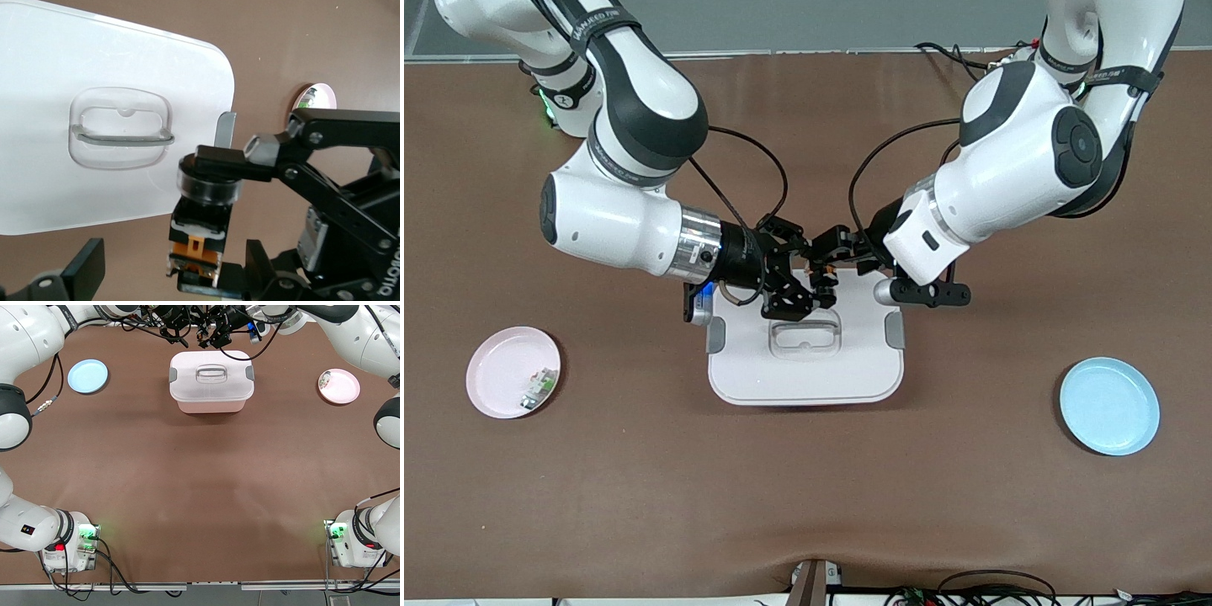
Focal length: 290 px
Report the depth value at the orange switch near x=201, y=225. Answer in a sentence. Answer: I'd estimate 14.3 cm.
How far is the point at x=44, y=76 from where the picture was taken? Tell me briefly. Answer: Close to 27.8 cm.
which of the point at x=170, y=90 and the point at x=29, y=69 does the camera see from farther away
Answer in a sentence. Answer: It's the point at x=170, y=90.
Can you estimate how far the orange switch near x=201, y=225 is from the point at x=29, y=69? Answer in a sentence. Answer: It comes to 23.6 cm.
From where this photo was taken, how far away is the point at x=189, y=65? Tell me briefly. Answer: Depth: 37.5 cm.
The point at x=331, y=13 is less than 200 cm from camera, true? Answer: Yes.
